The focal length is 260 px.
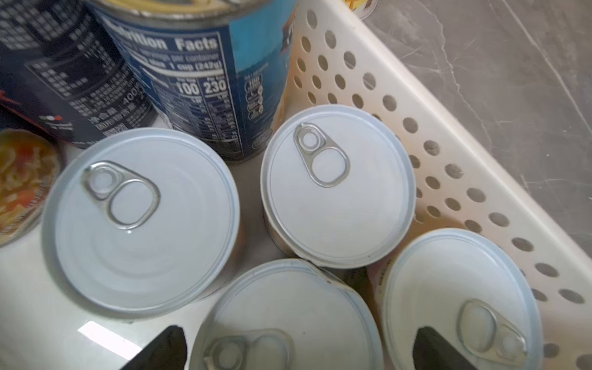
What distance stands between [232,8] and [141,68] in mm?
46

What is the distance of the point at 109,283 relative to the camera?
0.317 ft

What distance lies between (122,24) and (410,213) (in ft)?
0.422

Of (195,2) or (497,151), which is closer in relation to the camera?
(195,2)

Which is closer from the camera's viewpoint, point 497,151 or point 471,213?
point 471,213

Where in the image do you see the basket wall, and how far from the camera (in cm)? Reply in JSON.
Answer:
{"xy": [436, 162], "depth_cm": 13.0}

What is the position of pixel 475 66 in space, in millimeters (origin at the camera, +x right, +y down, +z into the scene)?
(168, -103, 244)

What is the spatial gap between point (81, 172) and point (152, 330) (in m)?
0.093

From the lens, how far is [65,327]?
0.140 meters

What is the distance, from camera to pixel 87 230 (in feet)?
0.332

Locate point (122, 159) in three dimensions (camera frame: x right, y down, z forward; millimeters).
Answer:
(-75, -10, 112)

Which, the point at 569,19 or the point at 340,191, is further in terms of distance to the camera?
the point at 569,19

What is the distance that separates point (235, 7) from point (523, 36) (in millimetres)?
322

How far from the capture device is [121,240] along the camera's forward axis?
10.2 cm

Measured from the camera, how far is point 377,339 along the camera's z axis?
10.3 cm

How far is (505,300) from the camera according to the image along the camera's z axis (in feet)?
0.387

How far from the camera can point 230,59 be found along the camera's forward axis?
9.3 centimetres

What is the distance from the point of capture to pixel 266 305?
0.332 ft
